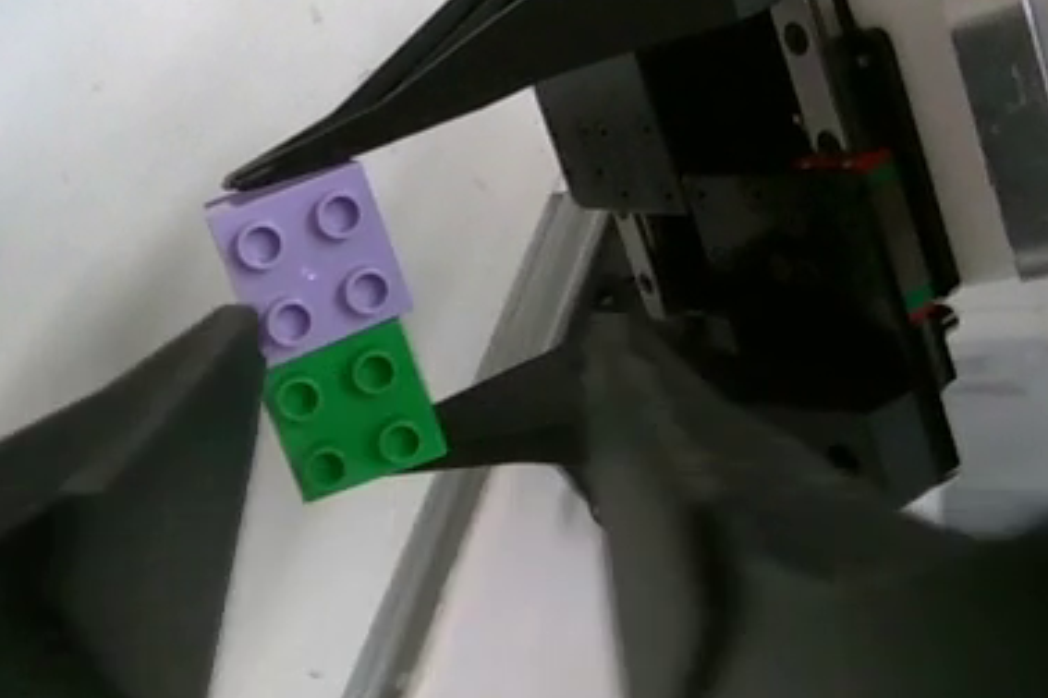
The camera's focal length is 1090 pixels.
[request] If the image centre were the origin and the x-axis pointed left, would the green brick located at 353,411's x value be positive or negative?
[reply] Positive.
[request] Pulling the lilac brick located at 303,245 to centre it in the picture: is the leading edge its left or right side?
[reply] Right.
